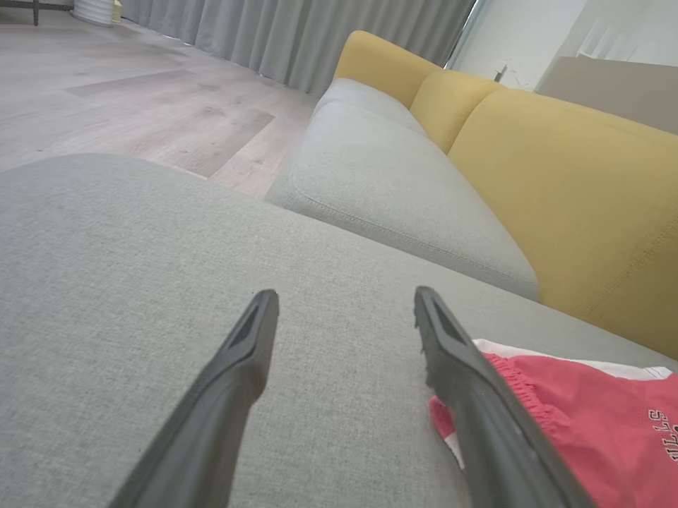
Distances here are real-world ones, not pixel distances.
Operator: how far is it the point at (374, 69) to the point at (93, 226)
Round it. Tell me briefly.
Robot: Estimated: 109 in.
Operator: how far away is the point at (61, 250) from the camera in this shot
Round it. Tell me briefly.
Robot: About 10 in from the camera.
Operator: How far is the point at (582, 309) away from the point at (205, 308)? Round it. Tell me briefly.
Robot: It's about 27 in.
Operator: Depth to the point at (179, 145), please. Round it. Tell me briefly.
Robot: I'd say 54 in.
Operator: As seen in the photo, which lies farther from the camera: the point at (582, 309) or the point at (374, 69)? Tell me briefly.
Robot: The point at (374, 69), I'd say.
